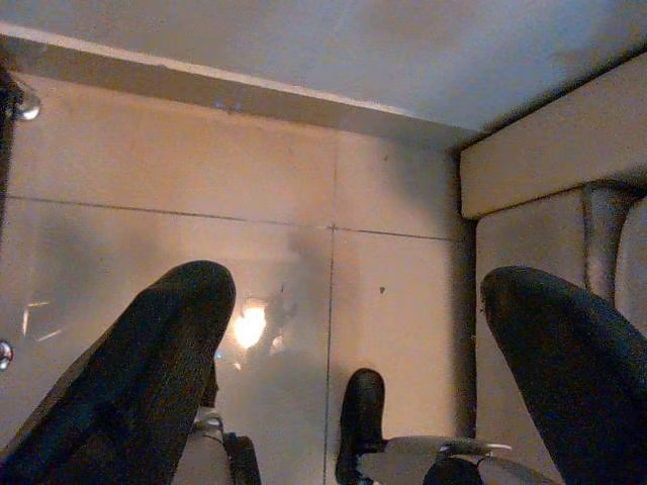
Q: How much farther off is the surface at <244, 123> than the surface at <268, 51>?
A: Around 4.5 inches deeper.
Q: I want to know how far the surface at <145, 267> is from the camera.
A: About 23.4 inches.
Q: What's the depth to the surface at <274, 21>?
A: About 18.2 inches.
